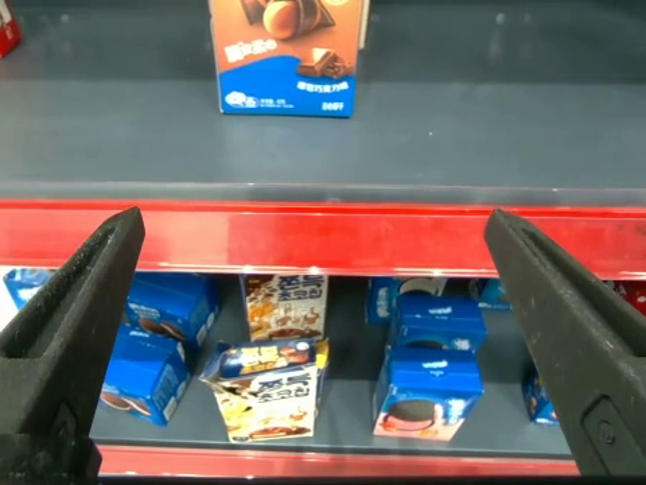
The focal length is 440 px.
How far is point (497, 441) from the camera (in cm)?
52.0
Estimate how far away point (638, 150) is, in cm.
25.3
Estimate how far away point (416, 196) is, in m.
0.230
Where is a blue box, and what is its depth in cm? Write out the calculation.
Pixel: (287, 54)
Endpoints: (216, 59), (357, 59)
Size in the image = 357 - 216 = 141 px
True size ≈ 8.1 cm
Depth = focal length * true size / size in the image = 440 * 8.1 / 141 = 25.3 cm
